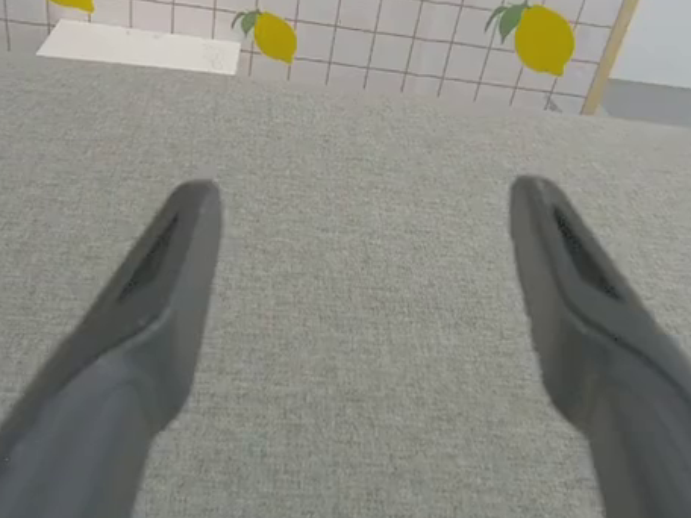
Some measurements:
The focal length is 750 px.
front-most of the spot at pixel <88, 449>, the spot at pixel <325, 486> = The spot at pixel <88, 449>.
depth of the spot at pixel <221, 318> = 25 cm.
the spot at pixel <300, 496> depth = 21 cm.
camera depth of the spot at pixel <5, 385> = 22 cm.
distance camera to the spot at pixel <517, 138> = 39 cm.
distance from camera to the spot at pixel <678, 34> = 110 cm.
